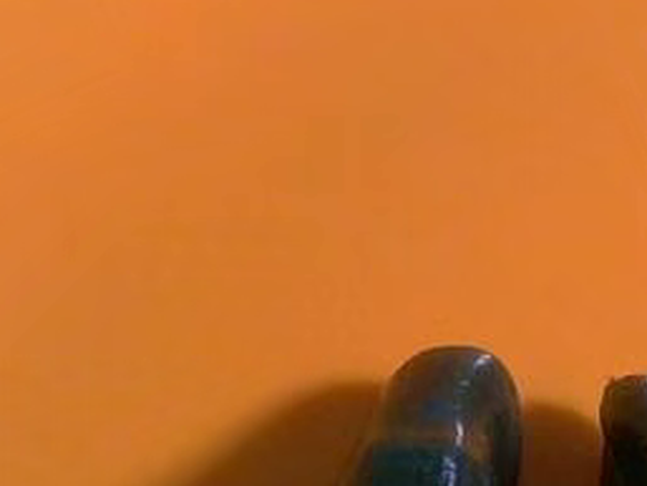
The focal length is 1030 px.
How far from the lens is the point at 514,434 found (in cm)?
9.0

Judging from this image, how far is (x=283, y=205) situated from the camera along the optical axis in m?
0.13

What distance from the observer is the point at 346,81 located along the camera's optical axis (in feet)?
0.47

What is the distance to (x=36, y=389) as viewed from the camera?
0.11m

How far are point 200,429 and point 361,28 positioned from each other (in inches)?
2.82

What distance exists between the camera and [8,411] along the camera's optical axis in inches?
4.19

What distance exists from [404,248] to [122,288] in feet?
0.11

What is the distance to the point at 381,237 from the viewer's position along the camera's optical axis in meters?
0.12

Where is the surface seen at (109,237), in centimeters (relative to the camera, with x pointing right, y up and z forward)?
(-2.5, 0.0, 12.3)

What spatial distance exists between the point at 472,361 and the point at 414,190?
4.3 cm

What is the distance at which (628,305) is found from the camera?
0.12m

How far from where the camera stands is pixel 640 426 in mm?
80

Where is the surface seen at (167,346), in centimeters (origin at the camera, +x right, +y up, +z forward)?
(-1.7, -1.1, 11.3)

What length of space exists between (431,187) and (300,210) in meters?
0.02

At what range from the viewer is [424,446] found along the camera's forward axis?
7.4 cm

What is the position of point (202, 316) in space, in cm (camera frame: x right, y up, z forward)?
(-1.3, -0.8, 11.6)
